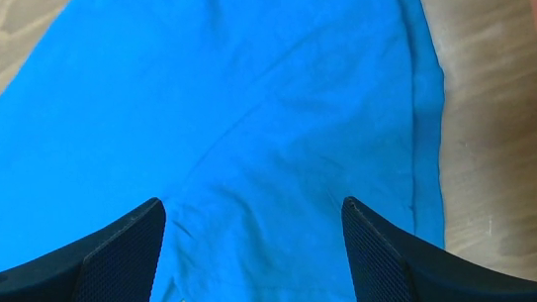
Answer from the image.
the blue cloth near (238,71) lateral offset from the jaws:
0.011 m to the left
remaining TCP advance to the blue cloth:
0.127 m
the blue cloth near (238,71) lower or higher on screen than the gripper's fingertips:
higher
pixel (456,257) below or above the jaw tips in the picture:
below
